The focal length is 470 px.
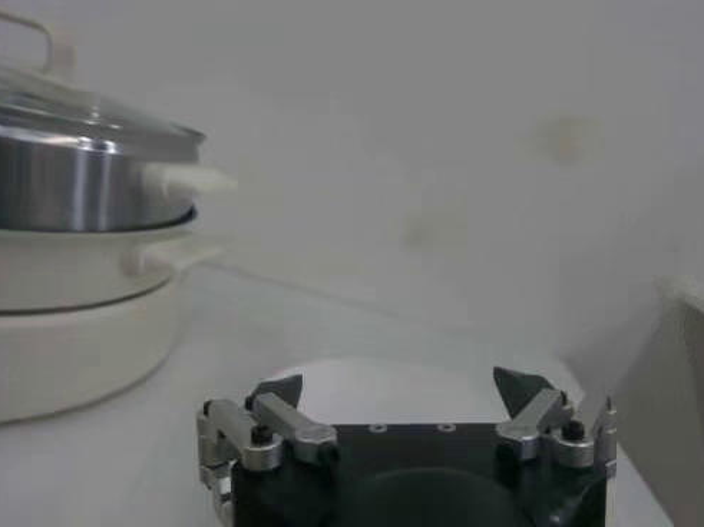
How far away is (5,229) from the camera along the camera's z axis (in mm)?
302

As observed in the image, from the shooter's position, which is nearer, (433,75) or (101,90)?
(433,75)

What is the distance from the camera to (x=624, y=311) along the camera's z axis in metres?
0.695

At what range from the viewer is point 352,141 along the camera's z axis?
705 millimetres

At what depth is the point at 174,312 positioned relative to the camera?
45.7 centimetres

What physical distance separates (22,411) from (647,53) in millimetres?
799

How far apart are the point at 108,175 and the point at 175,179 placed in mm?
43

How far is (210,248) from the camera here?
1.411 ft

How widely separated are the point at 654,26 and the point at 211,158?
658 millimetres

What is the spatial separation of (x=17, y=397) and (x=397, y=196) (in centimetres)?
51.4

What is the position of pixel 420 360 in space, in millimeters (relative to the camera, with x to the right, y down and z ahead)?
(89, 124, 602)

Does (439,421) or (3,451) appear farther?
(439,421)

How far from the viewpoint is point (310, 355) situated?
549mm

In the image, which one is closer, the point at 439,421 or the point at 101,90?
the point at 439,421

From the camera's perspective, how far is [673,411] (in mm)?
716

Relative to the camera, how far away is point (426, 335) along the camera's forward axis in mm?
684

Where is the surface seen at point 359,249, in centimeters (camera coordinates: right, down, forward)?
(1.2, -2.1, 73.1)

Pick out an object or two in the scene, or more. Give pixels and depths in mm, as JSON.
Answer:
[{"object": "steamer", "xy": [48, 287], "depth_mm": 329}]
